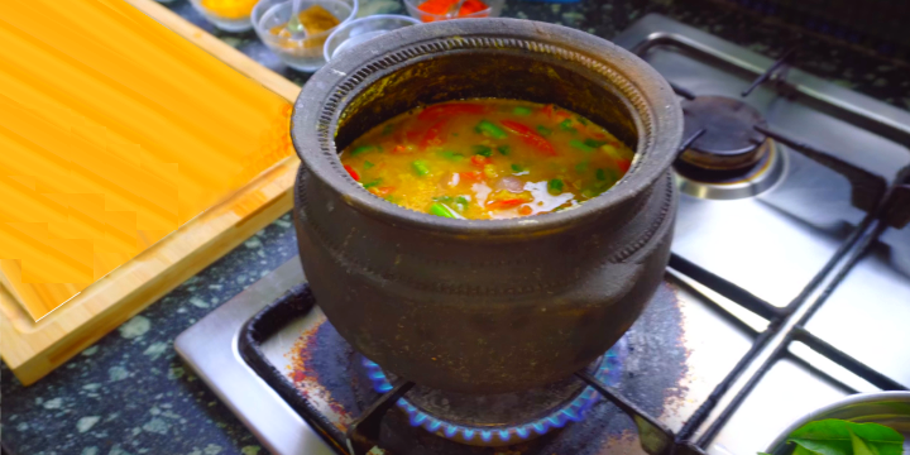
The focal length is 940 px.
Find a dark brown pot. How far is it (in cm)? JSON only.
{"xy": [485, 266], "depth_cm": 45.3}
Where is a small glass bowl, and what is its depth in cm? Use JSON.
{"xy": [363, 32], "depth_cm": 83.9}
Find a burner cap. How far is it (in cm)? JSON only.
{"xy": [722, 133], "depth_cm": 69.8}
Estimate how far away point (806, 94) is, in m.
0.757
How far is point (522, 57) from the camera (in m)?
0.545
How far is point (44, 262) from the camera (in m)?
0.660
